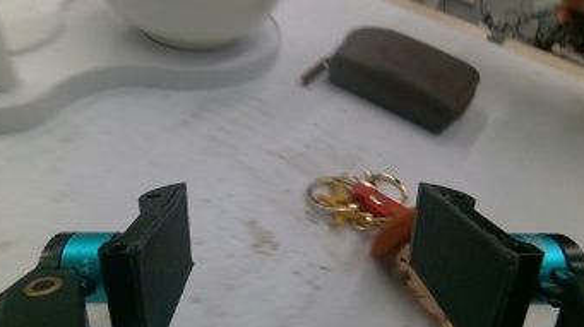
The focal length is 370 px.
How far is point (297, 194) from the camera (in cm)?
20.4
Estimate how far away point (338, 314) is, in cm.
16.0
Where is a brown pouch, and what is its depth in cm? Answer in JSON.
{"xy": [386, 65], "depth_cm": 27.3}
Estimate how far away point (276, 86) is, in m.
0.278
